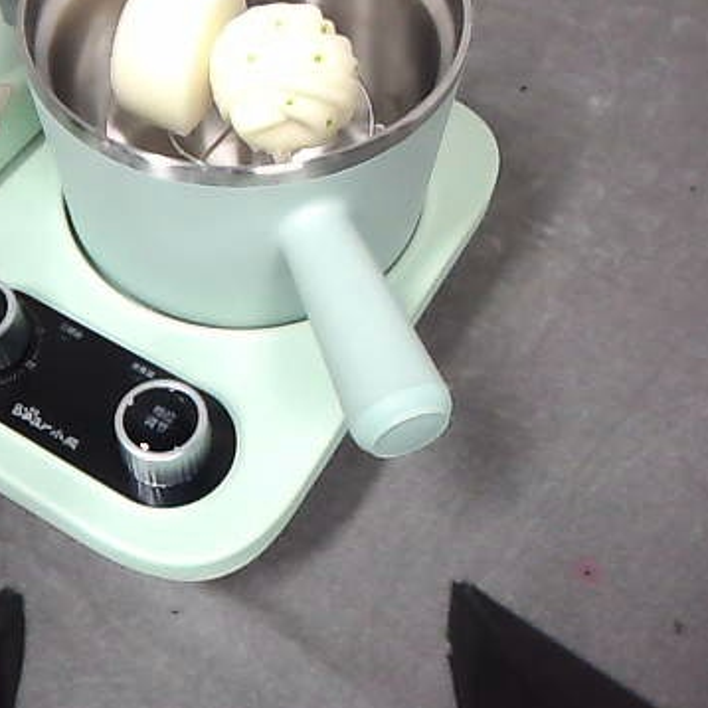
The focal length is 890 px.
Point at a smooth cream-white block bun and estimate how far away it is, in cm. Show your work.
Pixel: (178, 8)
Endpoints: (116, 26), (208, 58)
Size in pixels = √((208 - 116)² + (58 - 26)²) = 97 px
Real size ≈ 3.7 cm
Distance from the camera = focal length · real size / size in pixels = 890 · 3.7 / 97 = 33.9 cm
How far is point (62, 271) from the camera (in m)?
0.364
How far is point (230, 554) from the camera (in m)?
0.305
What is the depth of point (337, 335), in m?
0.275
